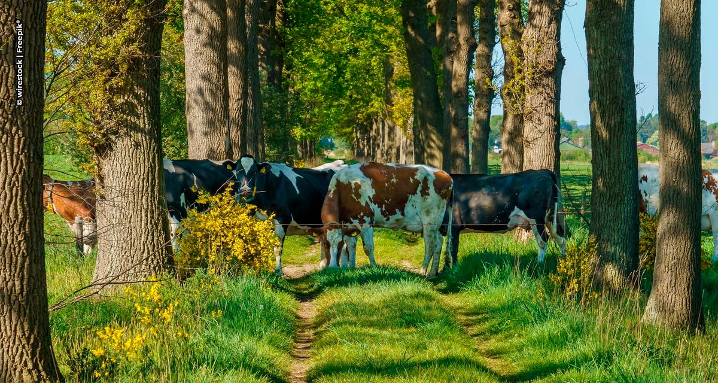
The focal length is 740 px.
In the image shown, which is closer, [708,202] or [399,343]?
[399,343]

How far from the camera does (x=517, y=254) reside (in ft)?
44.1

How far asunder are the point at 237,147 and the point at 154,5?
252 inches

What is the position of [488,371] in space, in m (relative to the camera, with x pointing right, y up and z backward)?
(1.29, -1.80, -7.37)

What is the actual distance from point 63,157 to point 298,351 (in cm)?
1773

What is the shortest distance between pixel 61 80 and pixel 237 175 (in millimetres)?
4951

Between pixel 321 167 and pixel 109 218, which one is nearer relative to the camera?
pixel 109 218

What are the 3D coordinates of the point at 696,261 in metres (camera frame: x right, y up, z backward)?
(4.06, -0.84, -8.90)

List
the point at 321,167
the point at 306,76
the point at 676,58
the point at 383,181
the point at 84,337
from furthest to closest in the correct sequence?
the point at 306,76 → the point at 321,167 → the point at 383,181 → the point at 676,58 → the point at 84,337

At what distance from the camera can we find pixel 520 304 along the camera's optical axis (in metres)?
9.59

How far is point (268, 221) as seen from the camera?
11.6 m

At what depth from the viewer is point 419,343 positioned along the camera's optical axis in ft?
26.7

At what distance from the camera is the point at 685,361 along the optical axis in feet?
23.6

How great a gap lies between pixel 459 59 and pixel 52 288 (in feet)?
44.7

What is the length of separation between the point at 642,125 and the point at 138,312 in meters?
8.00

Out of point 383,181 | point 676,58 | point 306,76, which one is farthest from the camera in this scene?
point 306,76

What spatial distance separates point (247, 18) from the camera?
18.9 metres

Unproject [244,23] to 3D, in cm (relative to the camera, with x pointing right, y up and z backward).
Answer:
(-254, 373, -1642)

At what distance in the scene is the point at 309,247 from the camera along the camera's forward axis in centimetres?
1917

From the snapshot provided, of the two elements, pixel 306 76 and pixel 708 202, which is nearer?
pixel 708 202

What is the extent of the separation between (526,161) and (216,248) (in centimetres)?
734

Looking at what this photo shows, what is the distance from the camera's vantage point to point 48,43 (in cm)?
983

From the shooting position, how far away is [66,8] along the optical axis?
10008 mm
